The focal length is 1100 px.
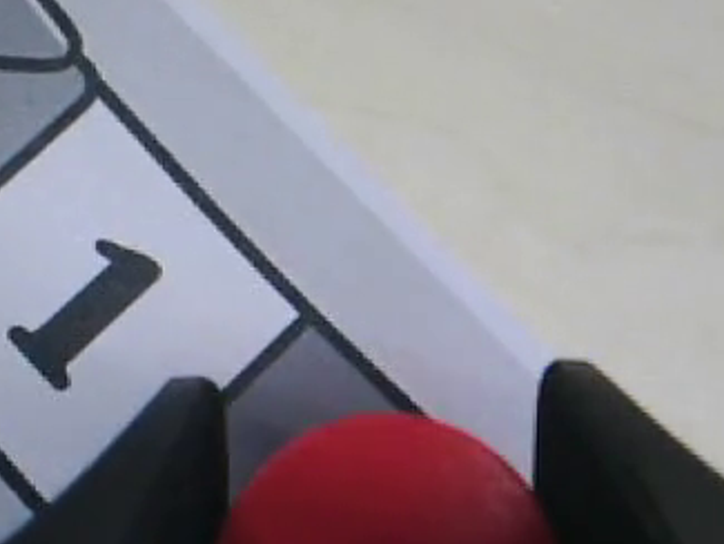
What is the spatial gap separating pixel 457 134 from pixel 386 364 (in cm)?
3.6

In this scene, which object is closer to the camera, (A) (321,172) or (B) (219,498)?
(B) (219,498)

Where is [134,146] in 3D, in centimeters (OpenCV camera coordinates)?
(-3.4, -1.9, 16.5)

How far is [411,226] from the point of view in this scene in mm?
165

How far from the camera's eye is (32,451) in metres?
0.16

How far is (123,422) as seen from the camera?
6.30 inches

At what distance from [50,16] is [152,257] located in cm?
4.1

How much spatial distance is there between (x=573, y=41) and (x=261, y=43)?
4.8 cm

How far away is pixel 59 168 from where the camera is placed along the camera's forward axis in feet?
0.54

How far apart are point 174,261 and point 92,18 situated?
0.04m

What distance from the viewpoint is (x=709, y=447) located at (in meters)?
0.16

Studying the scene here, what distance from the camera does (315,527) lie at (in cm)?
10.9

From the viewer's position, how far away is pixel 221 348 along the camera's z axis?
16.2cm

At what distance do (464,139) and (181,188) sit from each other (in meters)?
0.04

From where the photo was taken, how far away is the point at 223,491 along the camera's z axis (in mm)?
117

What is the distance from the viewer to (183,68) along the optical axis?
16.7 centimetres

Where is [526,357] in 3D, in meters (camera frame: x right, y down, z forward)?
(0.024, 0.012, 0.163)

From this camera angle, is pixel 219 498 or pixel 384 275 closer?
pixel 219 498

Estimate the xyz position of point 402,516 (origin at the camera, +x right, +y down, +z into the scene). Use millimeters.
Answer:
(4, 24, 109)

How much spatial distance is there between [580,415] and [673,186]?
0.241ft
